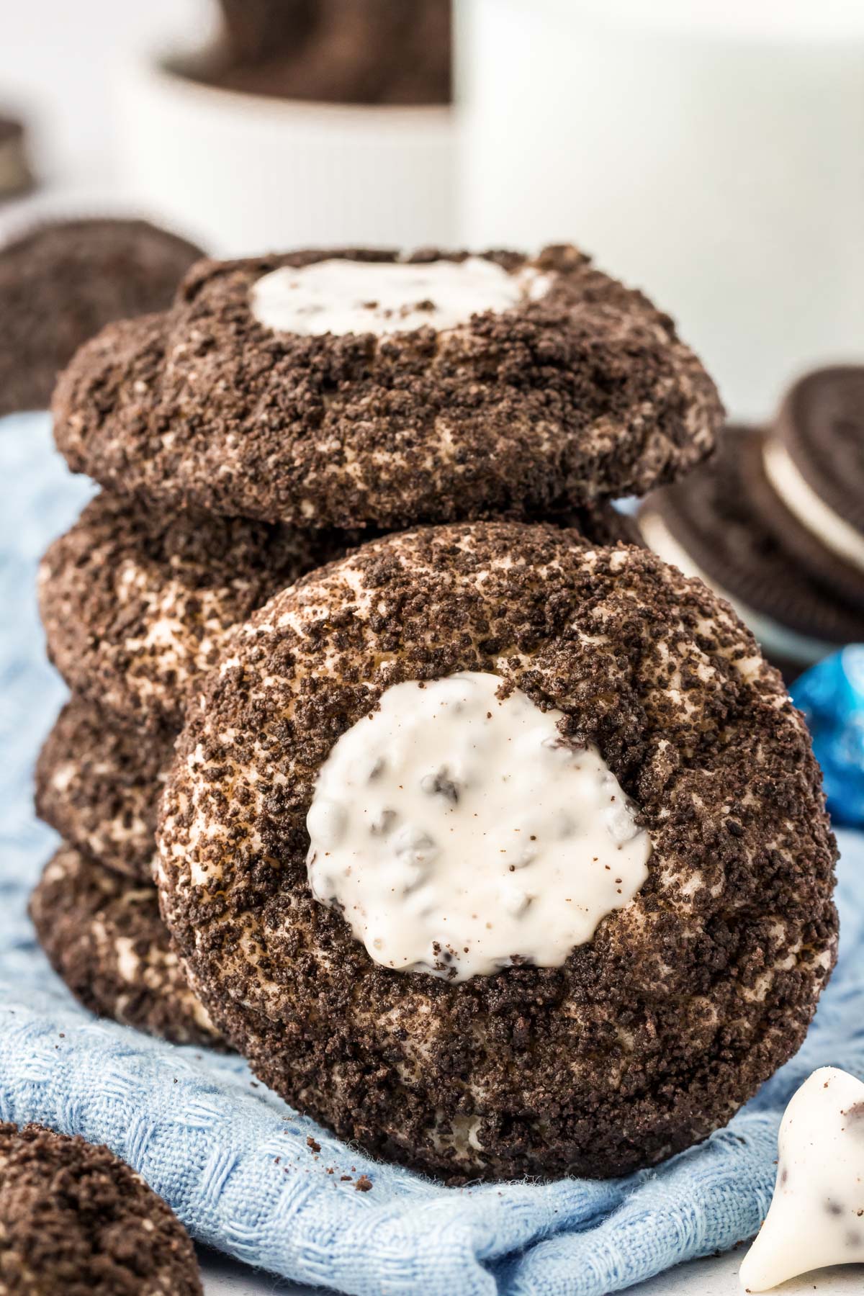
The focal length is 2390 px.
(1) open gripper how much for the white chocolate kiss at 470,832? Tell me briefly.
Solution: The white chocolate kiss at 470,832: about 0.032 m.
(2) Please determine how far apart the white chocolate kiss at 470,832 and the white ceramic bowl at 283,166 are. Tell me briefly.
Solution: Roughly 0.335 m in a straight line.
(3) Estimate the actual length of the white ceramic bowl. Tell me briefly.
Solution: Looks like 0.077 m.
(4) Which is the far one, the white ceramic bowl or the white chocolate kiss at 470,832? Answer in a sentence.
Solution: I'd go with the white ceramic bowl.
